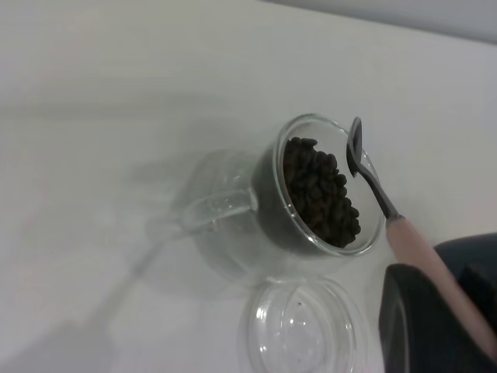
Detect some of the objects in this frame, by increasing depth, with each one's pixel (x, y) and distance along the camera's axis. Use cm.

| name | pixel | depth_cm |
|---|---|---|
| clear glass mug | [266, 196] | 25.8 |
| coffee bean | [306, 142] | 28.9 |
| coffee bean | [341, 180] | 29.5 |

